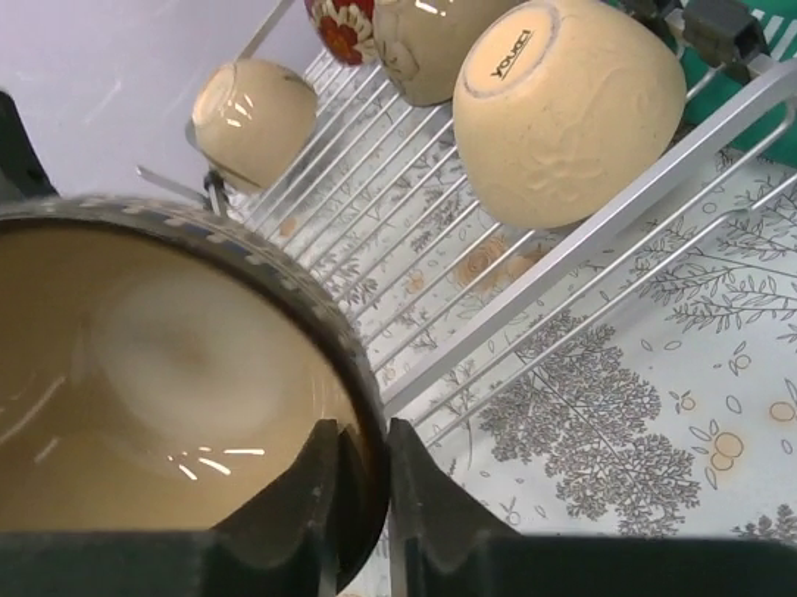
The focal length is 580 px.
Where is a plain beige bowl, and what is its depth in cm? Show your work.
Location: (253, 109)
Opposite edges: (215, 168), (289, 69)
Apparent span = sqrt((289 - 215)^2 + (168 - 69)^2) = 124 px
True span ≈ 10.1 cm
Distance from the camera = focal length * true span / apparent span = 580 * 10.1 / 124 = 47.2 cm
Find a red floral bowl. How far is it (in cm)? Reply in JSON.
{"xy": [341, 22], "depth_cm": 43.0}
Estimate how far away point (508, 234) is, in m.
0.361
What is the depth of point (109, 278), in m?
0.138
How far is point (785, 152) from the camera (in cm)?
25.0
